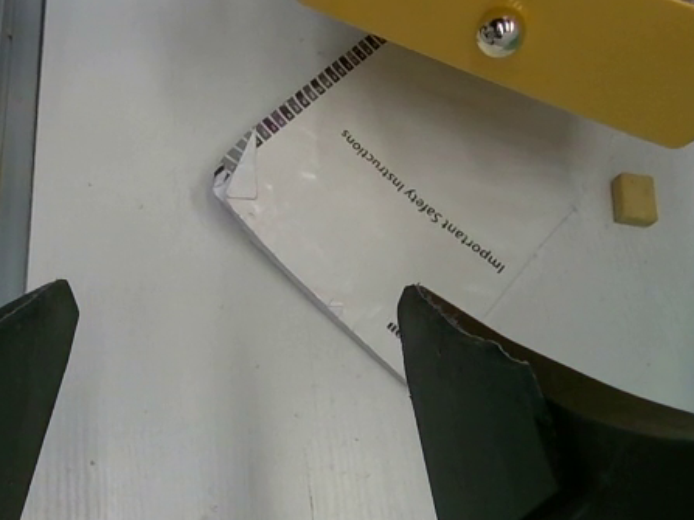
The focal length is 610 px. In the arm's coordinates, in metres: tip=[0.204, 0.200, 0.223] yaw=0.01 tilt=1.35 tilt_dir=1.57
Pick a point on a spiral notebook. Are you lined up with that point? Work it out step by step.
Spiral notebook: at (404, 169)
Where the gripper would land if it went straight down: (227, 430)
Gap right in the picture: about 0.110 m
Gap up in the picture: about 0.165 m
Picture right, in the arm's axes = (cos(yaw), sin(yaw)) = (cos(0.01), sin(0.01)) = (1.000, 0.010)
Picture up, in the arm's axes = (-sin(yaw), cos(yaw)) = (-0.010, 1.000)
Move = gap right * picture right + gap up * picture up = 0.110 * (1.000, 0.010) + 0.165 * (-0.010, 1.000) = (0.108, 0.166) m
Goal = tip + move = (0.204, 0.200) + (0.108, 0.166) = (0.312, 0.366) m
Distance to move = sqrt(0.108^2 + 0.166^2) = 0.198 m
Lined up (within 0.02 m)? 0.198 >= 0.02, so no
